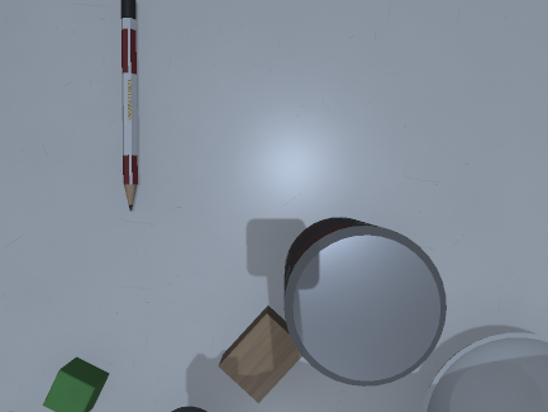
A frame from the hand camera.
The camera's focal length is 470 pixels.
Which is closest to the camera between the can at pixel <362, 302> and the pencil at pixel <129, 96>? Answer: The can.
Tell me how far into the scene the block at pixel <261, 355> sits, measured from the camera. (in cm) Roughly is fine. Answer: 30 cm.
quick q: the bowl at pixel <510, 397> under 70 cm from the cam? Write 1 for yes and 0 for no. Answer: 1
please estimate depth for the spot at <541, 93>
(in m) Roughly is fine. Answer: 0.32 m.
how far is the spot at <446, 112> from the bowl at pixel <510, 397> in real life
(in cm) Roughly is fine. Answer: 20 cm.
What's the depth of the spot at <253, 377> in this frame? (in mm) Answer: 300 mm.
